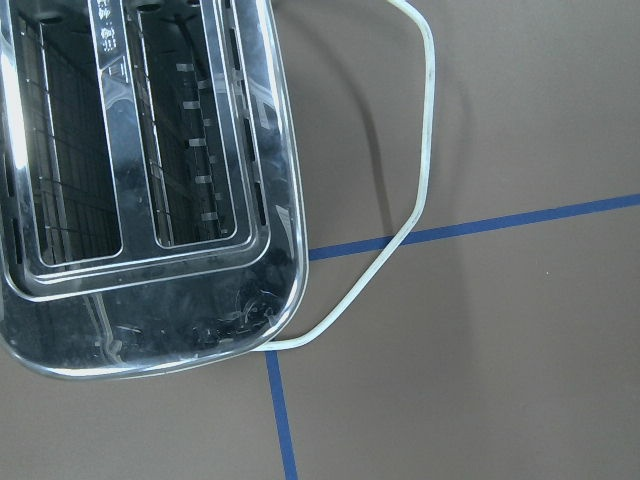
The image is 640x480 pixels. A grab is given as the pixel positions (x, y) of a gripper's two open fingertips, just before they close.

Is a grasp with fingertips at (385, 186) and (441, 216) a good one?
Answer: Yes

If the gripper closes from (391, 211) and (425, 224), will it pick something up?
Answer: Yes

